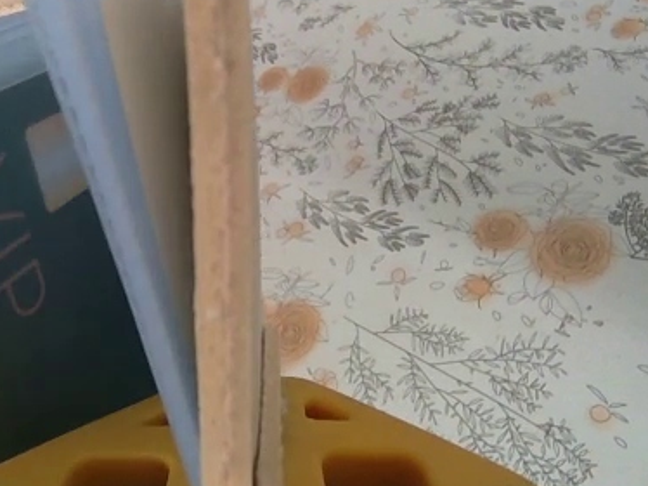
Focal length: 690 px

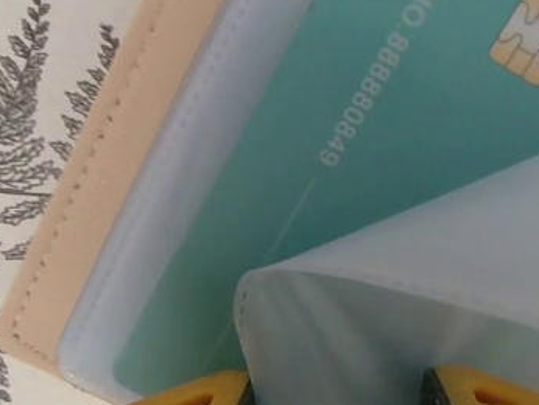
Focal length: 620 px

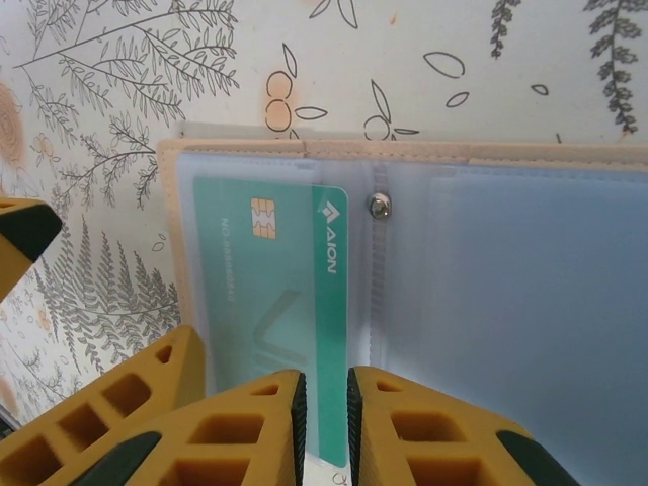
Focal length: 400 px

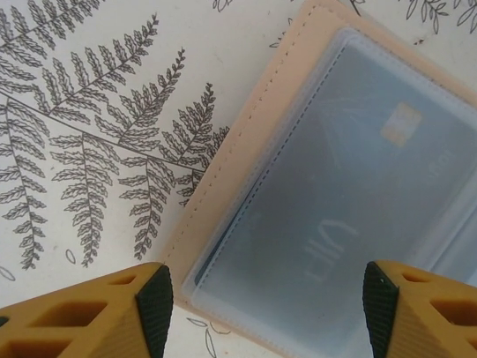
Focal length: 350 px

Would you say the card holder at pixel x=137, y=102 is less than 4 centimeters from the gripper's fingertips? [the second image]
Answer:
No
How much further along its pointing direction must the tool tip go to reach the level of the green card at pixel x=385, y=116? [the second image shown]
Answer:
Roughly 1.1 centimeters
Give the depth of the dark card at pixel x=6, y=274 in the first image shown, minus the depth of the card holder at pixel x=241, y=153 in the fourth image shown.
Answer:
-2.3 centimeters
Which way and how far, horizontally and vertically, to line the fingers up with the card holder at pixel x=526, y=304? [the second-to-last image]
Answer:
Right 4.4 centimeters, then up 2.1 centimeters
